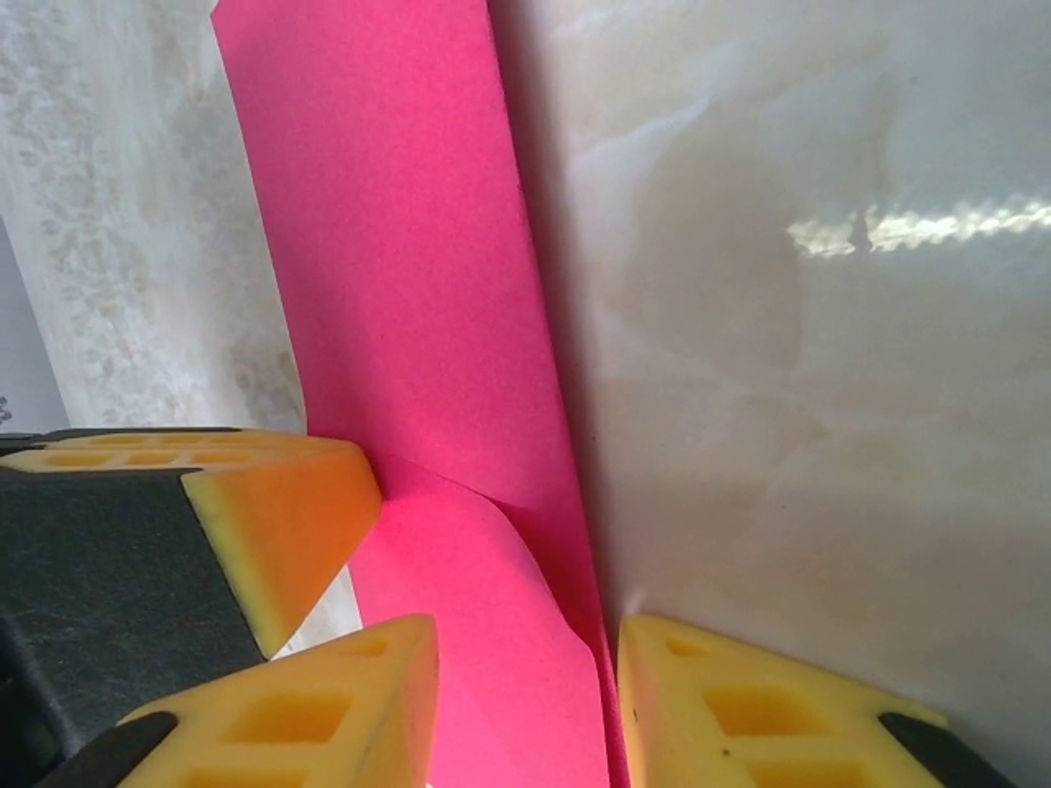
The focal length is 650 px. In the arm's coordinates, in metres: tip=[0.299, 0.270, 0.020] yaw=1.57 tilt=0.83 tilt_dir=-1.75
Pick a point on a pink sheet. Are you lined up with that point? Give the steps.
Pink sheet: pixel (370, 99)
Where the gripper would land if lowered straight down: (573, 617)
Gap right in the picture ≈ -0.043 m
Gap up in the picture ≈ 0.077 m
Picture right, in the arm's axes = (cos(yaw), sin(yaw)) = (cos(1.57), sin(1.57)) = (0.001, 1.000)
Picture up, in the arm's axes = (-sin(yaw), cos(yaw)) = (-1.000, 0.001)
Move = gap right × picture right + gap up × picture up = -0.043 × (0.001, 1.000) + 0.077 × (-1.000, 0.001) = (-0.077, -0.043) m
New position = tip + move = (0.299, 0.270) + (-0.077, -0.043) = (0.222, 0.227) m
Distance to move = √((-0.077)² + (-0.043)²) = 0.088 m
Lined up (within 0.02 m)? 0.088 ≥ 0.02, so no
